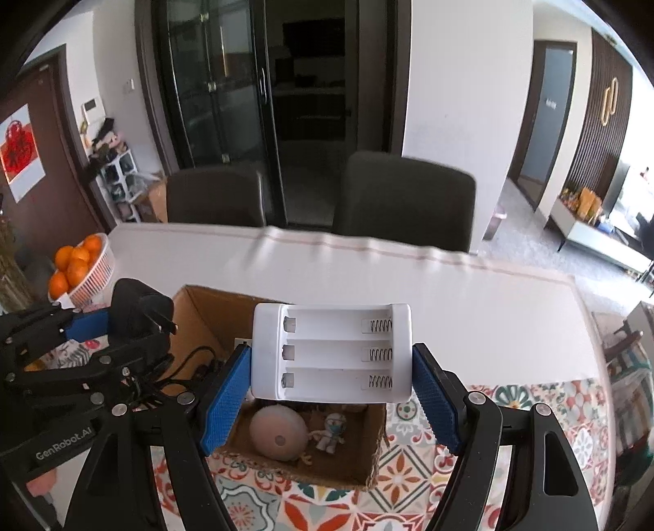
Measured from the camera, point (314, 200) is 196.9cm away.
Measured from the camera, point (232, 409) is 8.5cm away.
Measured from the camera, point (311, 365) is 11.3cm away.
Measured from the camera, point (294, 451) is 23.6cm away.
